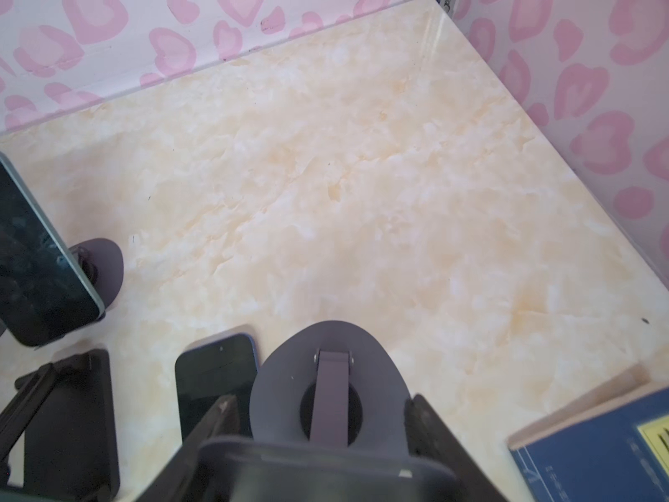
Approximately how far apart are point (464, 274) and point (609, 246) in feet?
0.452

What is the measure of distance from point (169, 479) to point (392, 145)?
0.328 meters

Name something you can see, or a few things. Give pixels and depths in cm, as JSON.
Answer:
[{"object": "empty grey-purple stand", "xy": [311, 361], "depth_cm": 15.3}]

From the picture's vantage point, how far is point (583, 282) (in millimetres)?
267

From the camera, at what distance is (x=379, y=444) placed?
5.54 inches

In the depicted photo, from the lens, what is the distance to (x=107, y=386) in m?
0.240

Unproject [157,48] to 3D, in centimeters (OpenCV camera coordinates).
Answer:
(-24.2, -25.7, 36.9)

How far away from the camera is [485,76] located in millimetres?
359

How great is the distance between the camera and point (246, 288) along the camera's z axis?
0.271m

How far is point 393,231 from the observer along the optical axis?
28.9 cm

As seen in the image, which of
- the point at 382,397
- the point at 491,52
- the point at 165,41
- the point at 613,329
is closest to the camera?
the point at 382,397

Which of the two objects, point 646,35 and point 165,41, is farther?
point 165,41

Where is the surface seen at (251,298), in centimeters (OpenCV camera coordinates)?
(-8.1, 4.4, 26.7)

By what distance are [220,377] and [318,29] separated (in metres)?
0.458

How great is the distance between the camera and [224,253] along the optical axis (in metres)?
0.284

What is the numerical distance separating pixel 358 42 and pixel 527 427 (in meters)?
0.446

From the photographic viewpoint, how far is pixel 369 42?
15.30 inches

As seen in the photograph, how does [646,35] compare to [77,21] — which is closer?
[646,35]
